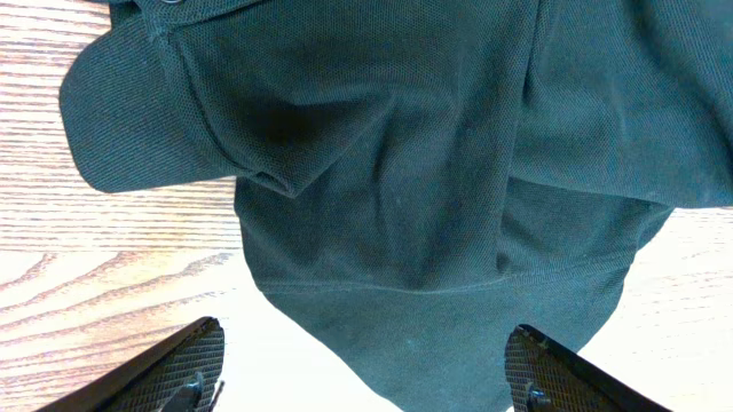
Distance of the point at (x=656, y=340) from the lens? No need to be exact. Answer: 22 centimeters.
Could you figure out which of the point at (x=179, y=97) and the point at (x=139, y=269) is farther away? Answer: The point at (x=139, y=269).
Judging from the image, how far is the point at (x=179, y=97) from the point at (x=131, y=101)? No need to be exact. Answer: 2 centimeters.
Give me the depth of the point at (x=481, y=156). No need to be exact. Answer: 15 centimeters.
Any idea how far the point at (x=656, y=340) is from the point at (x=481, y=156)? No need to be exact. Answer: 18 centimeters.
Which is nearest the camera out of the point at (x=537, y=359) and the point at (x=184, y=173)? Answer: The point at (x=537, y=359).
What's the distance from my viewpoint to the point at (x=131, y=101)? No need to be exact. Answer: 13 centimeters.
